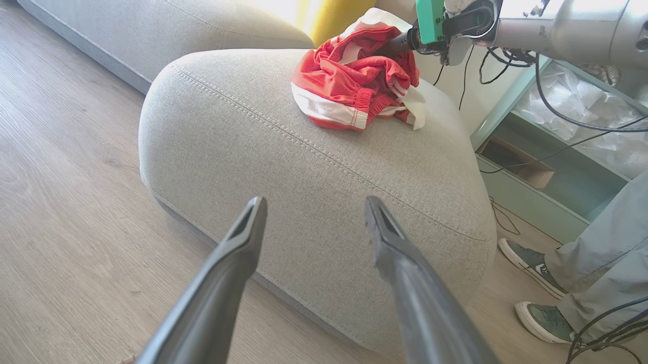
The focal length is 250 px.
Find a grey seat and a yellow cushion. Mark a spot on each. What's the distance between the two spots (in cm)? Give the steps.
Grey seat: pixel (304, 167), depth ~ 29.6 cm
Yellow cushion: pixel (334, 18), depth ~ 92.4 cm
Gap across the image ~ 58.4 cm
Depth gap = 92.4 - 29.6 = 62.8 cm
Distance = sqrt(gap across the image**2 + depth gap**2) = sqrt(58.4**2 + 62.8**2) = 85.8 cm
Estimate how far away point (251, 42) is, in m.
0.64
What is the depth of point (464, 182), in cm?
32.8
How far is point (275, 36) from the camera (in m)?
0.72
